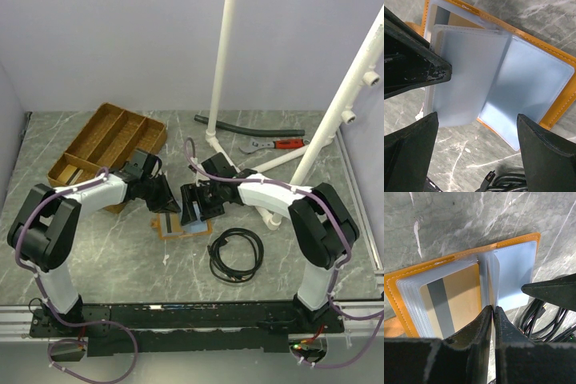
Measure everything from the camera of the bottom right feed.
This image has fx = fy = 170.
Does the tan credit card at (451,300) appear on the left or right relative to the tool tip?
a: left b: right
a
how far ahead along the gripper direction is the tan credit card at (451,300)
0.3in
